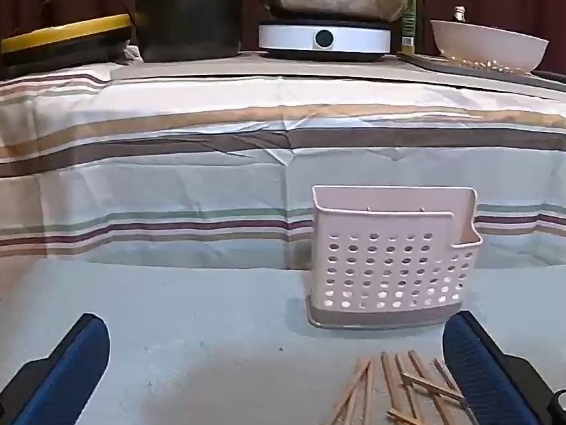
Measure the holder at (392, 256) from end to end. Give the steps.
True size ≈ 15.8 cm
Edges: (394, 328), (396, 186)
Apparent size = √((396 - 394)² + (328 - 186)²) = 142 px
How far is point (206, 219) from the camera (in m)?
0.626
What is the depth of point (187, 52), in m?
0.696
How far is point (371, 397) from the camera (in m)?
0.340
